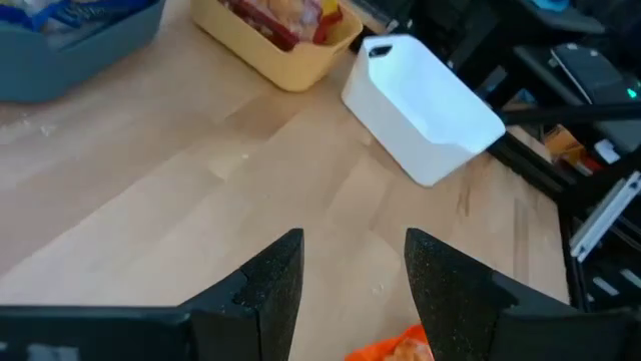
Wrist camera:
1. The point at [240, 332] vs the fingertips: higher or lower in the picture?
In the picture, the point at [240, 332] appears lower than the fingertips.
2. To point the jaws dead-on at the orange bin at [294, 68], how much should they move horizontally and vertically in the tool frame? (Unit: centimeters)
Shift 4.6 cm left and 5.3 cm up.
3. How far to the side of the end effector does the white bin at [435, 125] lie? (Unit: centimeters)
I'd say 15.4 cm right.
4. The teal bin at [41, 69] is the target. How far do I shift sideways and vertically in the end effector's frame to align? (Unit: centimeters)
Move 21.9 cm left and 5.4 cm up.
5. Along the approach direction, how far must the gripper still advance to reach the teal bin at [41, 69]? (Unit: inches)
Close to 6.1 in.
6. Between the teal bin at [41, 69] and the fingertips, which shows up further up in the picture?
The teal bin at [41, 69] is further up in the picture.
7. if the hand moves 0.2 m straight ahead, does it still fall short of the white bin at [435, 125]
yes
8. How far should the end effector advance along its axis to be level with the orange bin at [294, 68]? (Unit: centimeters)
About 31.9 cm, forward only.
